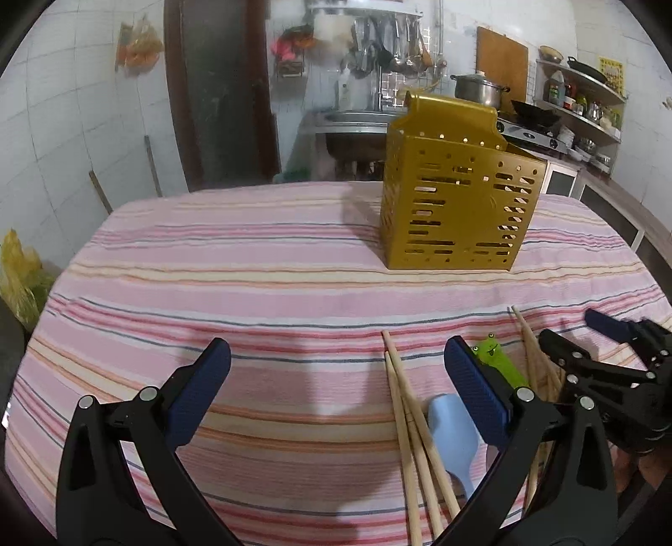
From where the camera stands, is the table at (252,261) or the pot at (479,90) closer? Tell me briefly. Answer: Going with the table.
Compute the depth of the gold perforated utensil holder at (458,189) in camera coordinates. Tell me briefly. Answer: 0.20 m or so.
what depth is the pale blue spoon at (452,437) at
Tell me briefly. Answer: Estimated at 0.12 m.
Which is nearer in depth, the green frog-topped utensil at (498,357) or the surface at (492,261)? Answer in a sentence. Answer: The nearer one is the green frog-topped utensil at (498,357).
